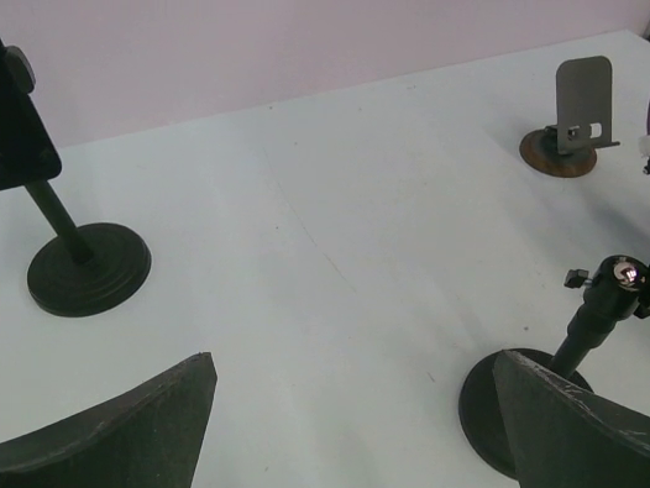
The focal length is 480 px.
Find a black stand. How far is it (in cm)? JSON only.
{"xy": [92, 266], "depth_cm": 46.0}
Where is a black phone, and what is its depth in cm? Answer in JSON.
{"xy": [9, 153], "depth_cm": 34.5}
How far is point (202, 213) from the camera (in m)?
0.529
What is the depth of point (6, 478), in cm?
6.4
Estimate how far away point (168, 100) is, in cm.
60.7
